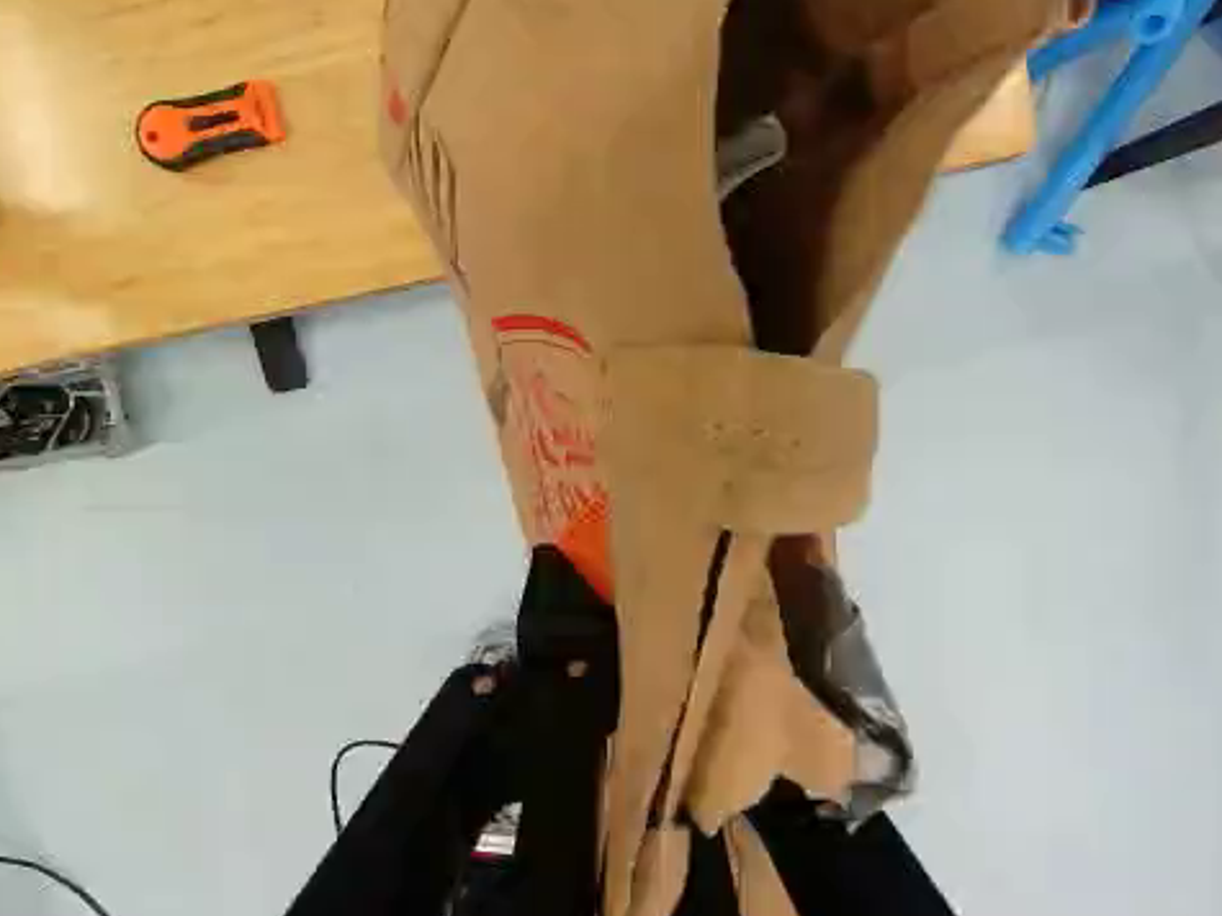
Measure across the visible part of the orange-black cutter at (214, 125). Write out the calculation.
Real size: about 10.8 cm
Endpoints: (137, 143), (280, 111)
Size in the image = sqrt((280 - 137)^2 + (143 - 111)^2) = 147 px
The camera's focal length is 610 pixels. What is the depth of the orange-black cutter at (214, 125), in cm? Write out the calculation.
Distance = focal length * real size / size in the image = 610 * 10.8 / 147 = 44.8 cm
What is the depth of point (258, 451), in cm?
118.7
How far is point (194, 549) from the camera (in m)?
1.20
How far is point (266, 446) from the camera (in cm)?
118.6
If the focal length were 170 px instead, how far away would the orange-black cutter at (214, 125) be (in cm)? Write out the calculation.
Distance = focal length * real size / size in the image = 170 * 10.8 / 147 = 12.5 cm
